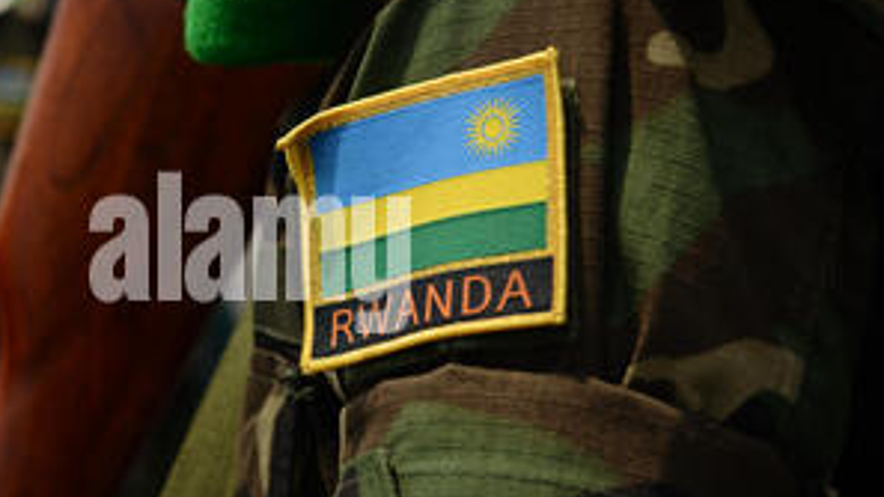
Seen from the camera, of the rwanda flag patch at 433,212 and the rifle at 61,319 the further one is the rifle.
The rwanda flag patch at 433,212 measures 85mm across.
